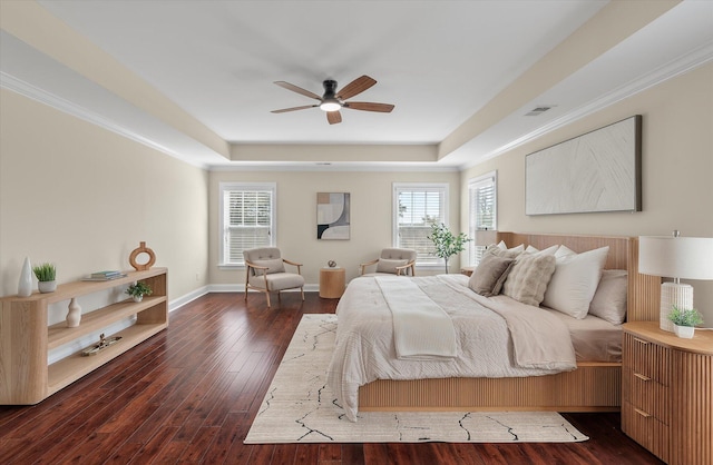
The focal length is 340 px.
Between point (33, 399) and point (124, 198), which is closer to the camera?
point (33, 399)

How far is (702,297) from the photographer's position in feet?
7.61

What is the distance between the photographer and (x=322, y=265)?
6.96 metres

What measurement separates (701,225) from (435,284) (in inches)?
89.4

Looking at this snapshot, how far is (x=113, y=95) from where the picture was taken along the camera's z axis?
3088mm

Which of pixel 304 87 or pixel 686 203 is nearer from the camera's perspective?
pixel 686 203

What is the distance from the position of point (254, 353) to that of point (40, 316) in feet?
5.90

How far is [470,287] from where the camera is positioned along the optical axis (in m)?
3.56

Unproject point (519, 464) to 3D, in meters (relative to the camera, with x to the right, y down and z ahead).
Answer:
(0.94, 1.34, 1.96)

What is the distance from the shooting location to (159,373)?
315cm

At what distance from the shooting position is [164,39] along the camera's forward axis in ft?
8.96

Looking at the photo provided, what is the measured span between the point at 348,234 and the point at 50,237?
15.1 feet

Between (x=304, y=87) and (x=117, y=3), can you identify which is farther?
(x=304, y=87)

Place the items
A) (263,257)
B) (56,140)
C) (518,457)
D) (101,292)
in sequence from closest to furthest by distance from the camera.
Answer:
(518,457), (56,140), (101,292), (263,257)

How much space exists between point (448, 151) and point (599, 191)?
2737 millimetres

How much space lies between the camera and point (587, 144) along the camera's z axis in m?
3.30

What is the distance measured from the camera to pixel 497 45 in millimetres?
2807

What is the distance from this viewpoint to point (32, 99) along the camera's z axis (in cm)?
299

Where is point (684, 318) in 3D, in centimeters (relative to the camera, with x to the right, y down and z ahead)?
(192, 51, 200)

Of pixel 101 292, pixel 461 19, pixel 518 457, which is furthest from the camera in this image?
pixel 101 292

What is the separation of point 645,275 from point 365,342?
202 cm

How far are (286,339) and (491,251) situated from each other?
8.50 feet

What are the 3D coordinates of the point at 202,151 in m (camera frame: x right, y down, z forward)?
(-2.44, -1.28, 5.39)
